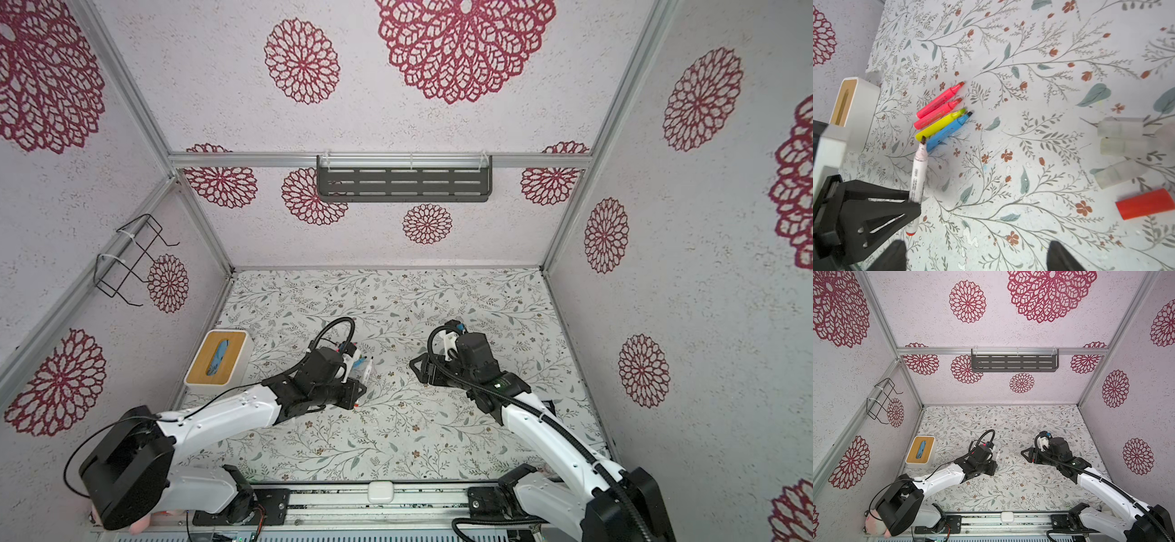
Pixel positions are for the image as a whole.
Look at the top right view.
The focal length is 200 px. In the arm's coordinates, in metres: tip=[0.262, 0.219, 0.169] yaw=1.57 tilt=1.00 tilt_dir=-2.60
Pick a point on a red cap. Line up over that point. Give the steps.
Red cap: pixel (1145, 204)
Going straight down, the gripper lands at: (1067, 230)
Gap right in the picture ≈ 0.069 m
Gap up in the picture ≈ 0.021 m
Picture right, in the arm's axes = (cos(yaw), sin(yaw)) = (cos(1.57), sin(1.57)) = (0.001, 1.000)
Picture up, in the arm's axes = (-sin(yaw), cos(yaw)) = (-1.000, 0.001)
Move = gap right * picture right + gap up * picture up = 0.069 * (0.001, 1.000) + 0.021 * (-1.000, 0.001) = (-0.021, 0.069) m
New position = tip + move = (0.262, 0.219) + (-0.021, 0.069) = (0.241, 0.288) m
Distance to move = sqrt((-0.021)^2 + 0.069^2) = 0.072 m
Lined up before moving (within 0.02 m)? 0.072 >= 0.02, so no
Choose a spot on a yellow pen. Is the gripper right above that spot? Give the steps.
Yellow pen: pixel (940, 122)
Going straight down, the gripper lands at: (1067, 230)
Gap right in the picture ≈ -0.181 m
Gap up in the picture ≈ 0.157 m
Picture right, in the arm's axes = (cos(yaw), sin(yaw)) = (cos(1.57), sin(1.57)) = (0.001, 1.000)
Picture up, in the arm's axes = (-sin(yaw), cos(yaw)) = (-1.000, 0.001)
Move = gap right * picture right + gap up * picture up = -0.181 * (0.001, 1.000) + 0.157 * (-1.000, 0.001) = (-0.157, -0.181) m
New position = tip + move = (0.262, 0.219) + (-0.157, -0.181) = (0.105, 0.038) m
Distance to move = sqrt((-0.157)^2 + (-0.181)^2) = 0.240 m
Lined up (within 0.02 m)? 0.240 >= 0.02, so no
